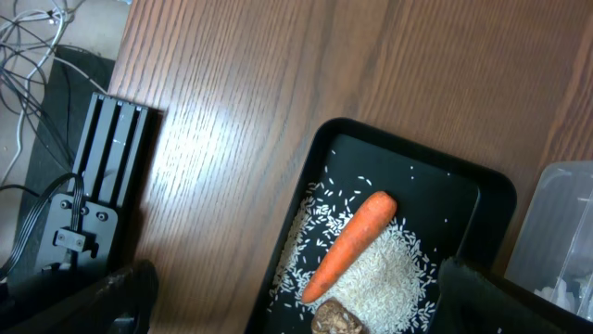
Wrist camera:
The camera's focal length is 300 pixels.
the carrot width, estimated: 2.6 cm
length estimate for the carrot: 13.7 cm
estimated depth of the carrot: 27.7 cm
